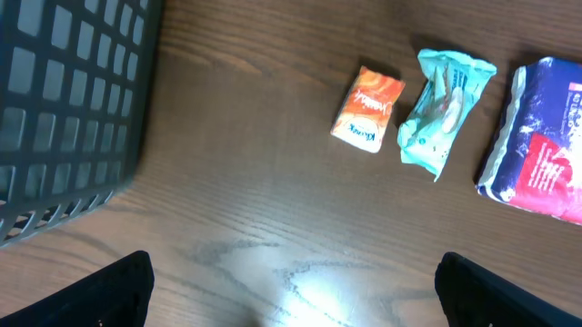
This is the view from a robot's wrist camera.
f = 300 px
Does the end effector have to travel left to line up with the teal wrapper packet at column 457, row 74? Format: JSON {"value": false}
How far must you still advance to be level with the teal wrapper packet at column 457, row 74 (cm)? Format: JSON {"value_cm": 21.0}
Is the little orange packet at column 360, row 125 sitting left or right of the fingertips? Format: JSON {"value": "right"}
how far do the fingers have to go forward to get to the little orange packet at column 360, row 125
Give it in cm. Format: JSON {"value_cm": 20.3}
